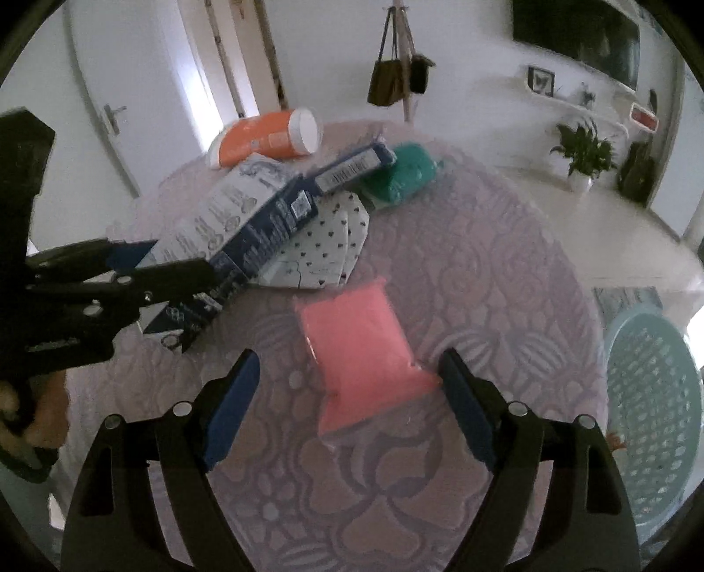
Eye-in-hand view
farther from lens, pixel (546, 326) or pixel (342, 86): Pixel (342, 86).
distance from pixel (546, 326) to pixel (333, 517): 141 millimetres.
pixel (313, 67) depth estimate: 1150 millimetres.
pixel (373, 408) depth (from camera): 110 millimetres.
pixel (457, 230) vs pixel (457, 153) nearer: Pixel (457, 230).
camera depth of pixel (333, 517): 84 millimetres.
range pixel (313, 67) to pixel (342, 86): 210 millimetres.
